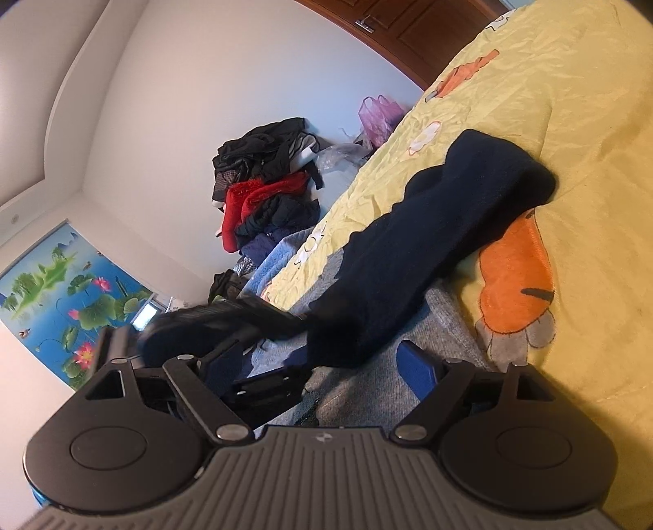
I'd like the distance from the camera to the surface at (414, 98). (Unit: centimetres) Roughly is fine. about 184 centimetres
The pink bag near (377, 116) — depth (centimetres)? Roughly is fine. about 169 centimetres
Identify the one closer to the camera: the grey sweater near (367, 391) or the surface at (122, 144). the grey sweater near (367, 391)
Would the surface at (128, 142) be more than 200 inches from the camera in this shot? no
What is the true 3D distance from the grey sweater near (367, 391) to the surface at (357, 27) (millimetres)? about 2258 millimetres
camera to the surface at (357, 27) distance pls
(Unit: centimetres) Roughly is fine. about 157 centimetres
